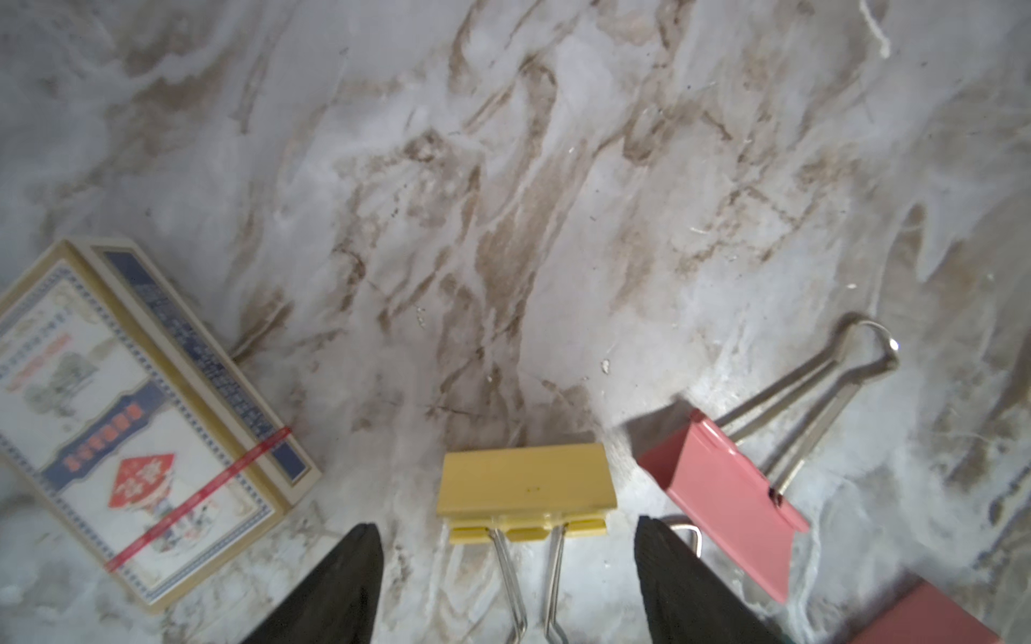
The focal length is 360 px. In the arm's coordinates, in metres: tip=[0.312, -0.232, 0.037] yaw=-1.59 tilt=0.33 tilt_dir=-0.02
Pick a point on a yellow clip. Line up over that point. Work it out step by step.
Yellow clip: at (524, 482)
Spot straight below the gripper: (509, 523)
Error right in the image ≈ 0.005 m
Error up in the image ≈ 0.009 m
Image right, in the arm's axes = (cos(yaw), sin(yaw)) = (cos(-1.59), sin(-1.59)) = (-0.019, -1.000)
Image up, in the arm's axes = (-sin(yaw), cos(yaw)) = (1.000, -0.019)
Move = error right * image right + error up * image up = 0.005 * (-0.019, -1.000) + 0.009 * (1.000, -0.019) = (0.009, -0.005) m
Goal = tip + move = (0.312, -0.232) + (0.009, -0.005) = (0.321, -0.237) m
Length of the move = sqrt(0.009^2 + (-0.005)^2) = 0.010 m
Lined up to begin with (within 0.02 m)? 0.010 < 0.02, so yes
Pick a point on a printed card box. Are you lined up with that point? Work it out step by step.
Printed card box: at (129, 412)
Spot straight below the gripper: (509, 523)
Error right in the image ≈ -0.103 m
Error up in the image ≈ 0.030 m
Image right, in the arm's axes = (cos(yaw), sin(yaw)) = (cos(-1.59), sin(-1.59)) = (-0.019, -1.000)
Image up, in the arm's axes = (-sin(yaw), cos(yaw)) = (1.000, -0.019)
Move = error right * image right + error up * image up = -0.103 * (-0.019, -1.000) + 0.030 * (1.000, -0.019) = (0.032, 0.102) m
Goal = tip + move = (0.312, -0.232) + (0.032, 0.102) = (0.344, -0.130) m
Length of the move = sqrt(0.032^2 + 0.102^2) = 0.107 m
Lined up (within 0.02 m)? 0.107 >= 0.02, so no
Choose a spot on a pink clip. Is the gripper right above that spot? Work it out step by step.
Pink clip: at (725, 484)
Spot straight below the gripper: (509, 523)
Error right in the image ≈ 0.063 m
Error up in the image ≈ 0.008 m
Image right, in the arm's axes = (cos(yaw), sin(yaw)) = (cos(-1.59), sin(-1.59)) = (-0.019, -1.000)
Image up, in the arm's axes = (-sin(yaw), cos(yaw)) = (1.000, -0.019)
Move = error right * image right + error up * image up = 0.063 * (-0.019, -1.000) + 0.008 * (1.000, -0.019) = (0.007, -0.063) m
Goal = tip + move = (0.312, -0.232) + (0.007, -0.063) = (0.319, -0.295) m
Length of the move = sqrt(0.007^2 + (-0.063)^2) = 0.063 m
Lined up (within 0.02 m)? 0.063 >= 0.02, so no
